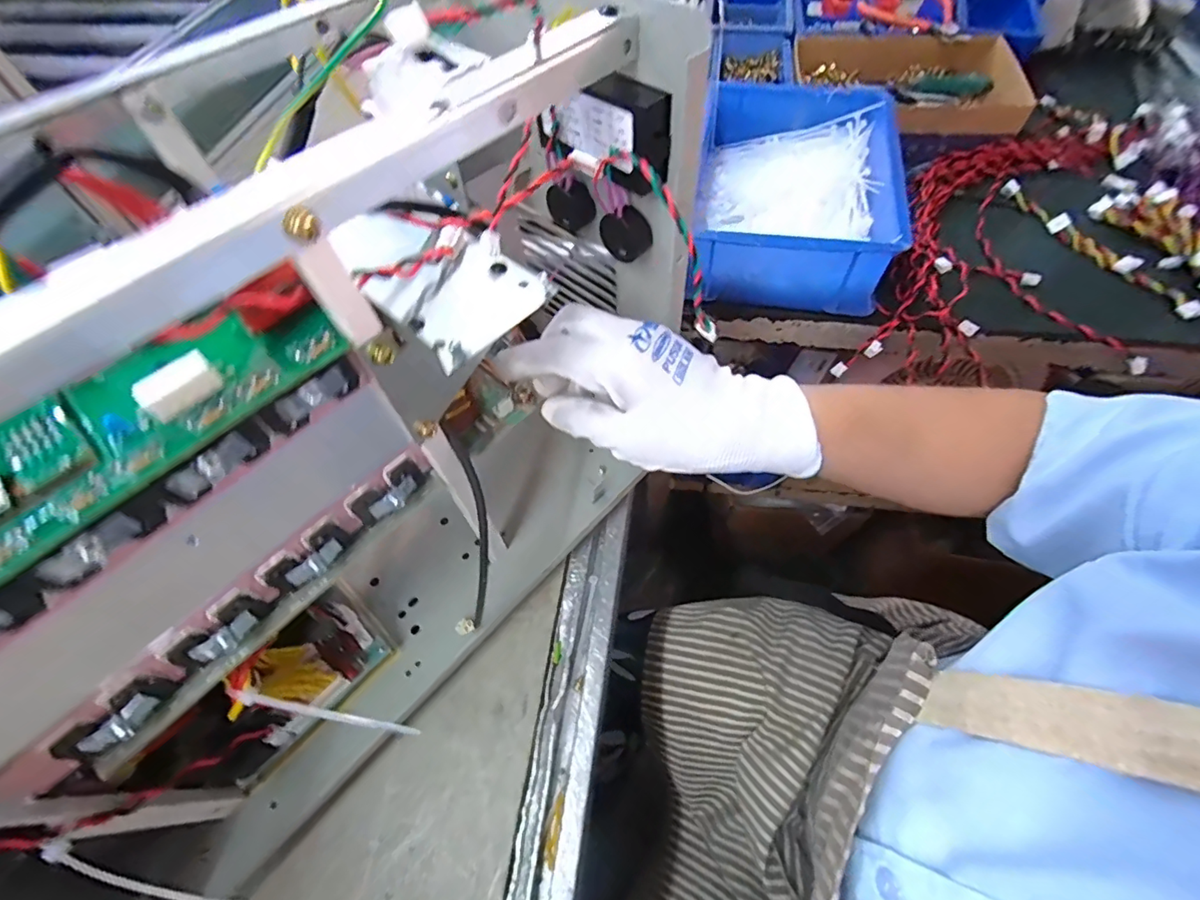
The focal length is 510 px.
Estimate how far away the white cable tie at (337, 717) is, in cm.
25.0
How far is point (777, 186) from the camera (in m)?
0.511
